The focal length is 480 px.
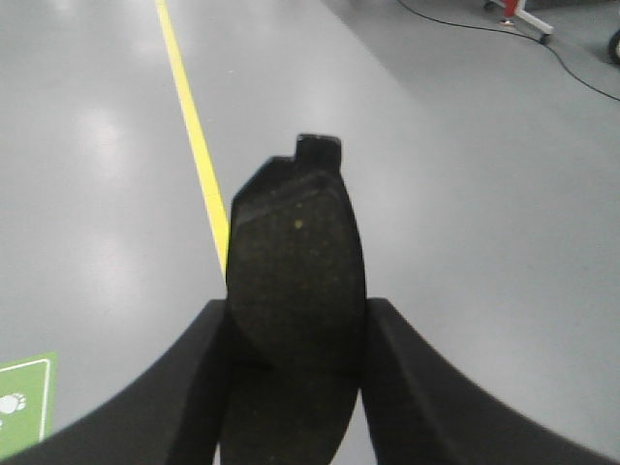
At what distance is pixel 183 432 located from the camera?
75mm

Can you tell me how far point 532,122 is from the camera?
2021mm

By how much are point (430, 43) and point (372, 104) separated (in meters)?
0.76

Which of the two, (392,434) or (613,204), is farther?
(613,204)

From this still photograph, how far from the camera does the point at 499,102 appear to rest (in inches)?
84.61

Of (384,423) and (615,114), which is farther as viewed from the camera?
(615,114)

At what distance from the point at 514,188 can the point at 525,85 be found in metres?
0.81

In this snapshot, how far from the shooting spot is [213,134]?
197.8 centimetres

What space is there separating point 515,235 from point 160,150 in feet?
4.36

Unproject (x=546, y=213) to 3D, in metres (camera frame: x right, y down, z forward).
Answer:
(0.834, 0.004, 1.609)

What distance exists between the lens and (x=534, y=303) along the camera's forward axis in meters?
1.34

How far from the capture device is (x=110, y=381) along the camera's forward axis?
117.1cm

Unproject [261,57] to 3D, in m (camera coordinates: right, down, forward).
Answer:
(-0.194, -0.814, 2.512)

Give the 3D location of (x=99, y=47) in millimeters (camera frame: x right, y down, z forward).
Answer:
(-1083, -899, 2621)

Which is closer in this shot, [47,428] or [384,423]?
[384,423]

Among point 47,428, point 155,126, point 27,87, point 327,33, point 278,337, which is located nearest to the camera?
point 278,337

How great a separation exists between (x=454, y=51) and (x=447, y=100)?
0.54 metres

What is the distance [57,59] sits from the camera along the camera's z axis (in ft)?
8.29

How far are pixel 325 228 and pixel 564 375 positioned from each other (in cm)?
130.5

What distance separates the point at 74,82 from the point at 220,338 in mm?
2541

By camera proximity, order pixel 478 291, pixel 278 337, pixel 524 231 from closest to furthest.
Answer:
1. pixel 278 337
2. pixel 478 291
3. pixel 524 231

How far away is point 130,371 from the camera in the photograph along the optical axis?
1.18 meters

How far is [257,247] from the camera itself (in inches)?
4.51
